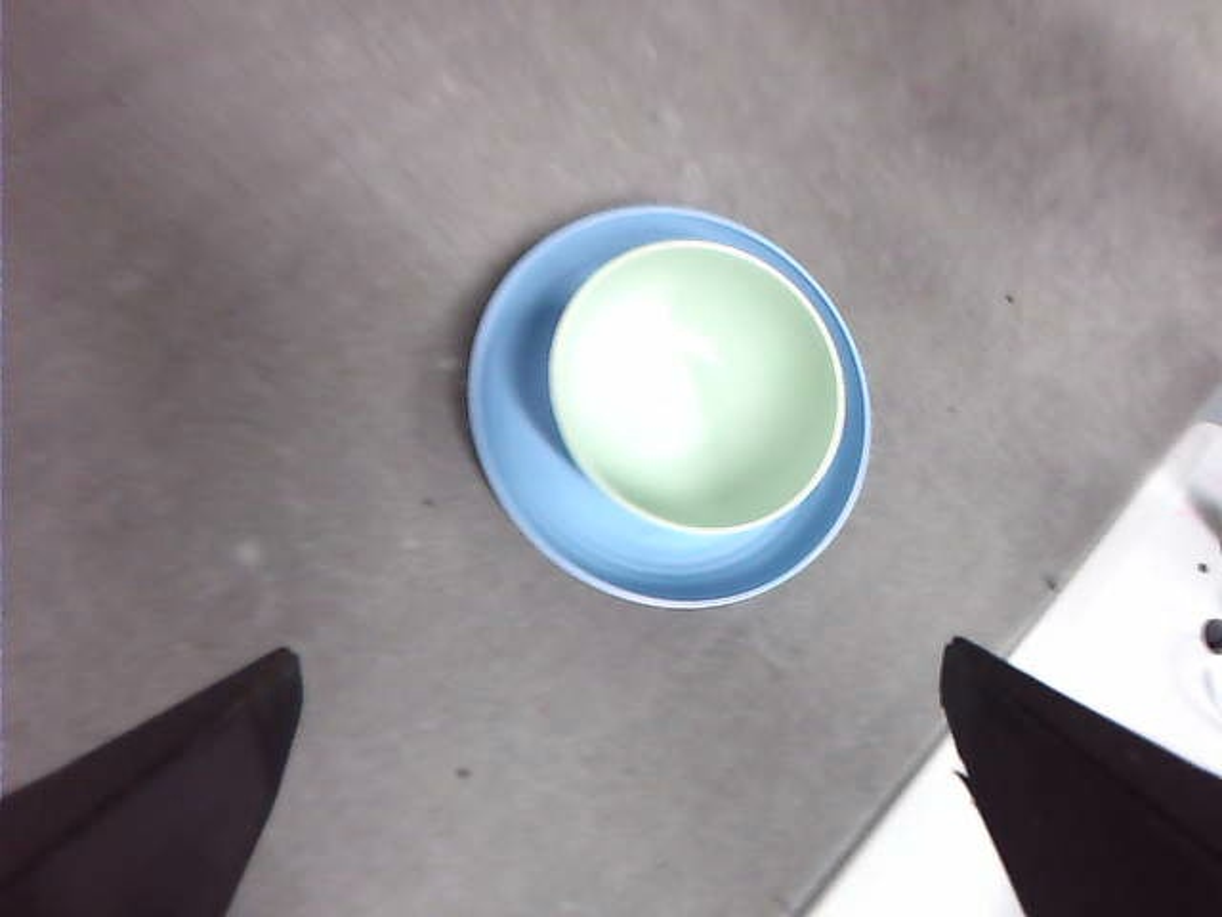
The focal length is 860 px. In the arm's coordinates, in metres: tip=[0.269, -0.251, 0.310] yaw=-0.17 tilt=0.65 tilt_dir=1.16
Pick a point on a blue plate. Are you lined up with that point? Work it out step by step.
Blue plate: at (634, 558)
Where the gripper would land if it went straight down: (516, 691)
Error right in the image ~ 0.054 m
Error up in the image ~ 0.061 m
Image right, in the arm's axes = (cos(yaw), sin(yaw)) = (cos(-0.17), sin(-0.17)) = (0.986, -0.169)
Image up, in the arm's axes = (-sin(yaw), cos(yaw)) = (0.169, 0.986)
Move = error right * image right + error up * image up = 0.054 * (0.986, -0.169) + 0.061 * (0.169, 0.986) = (0.064, 0.051) m
Target = tip + move = (0.269, -0.251) + (0.064, 0.051) = (0.333, -0.200) m
Length of the move = sqrt(0.064**2 + 0.051**2) = 0.082 m
Lined up (within 0.02 m)? 0.082 >= 0.02, so no
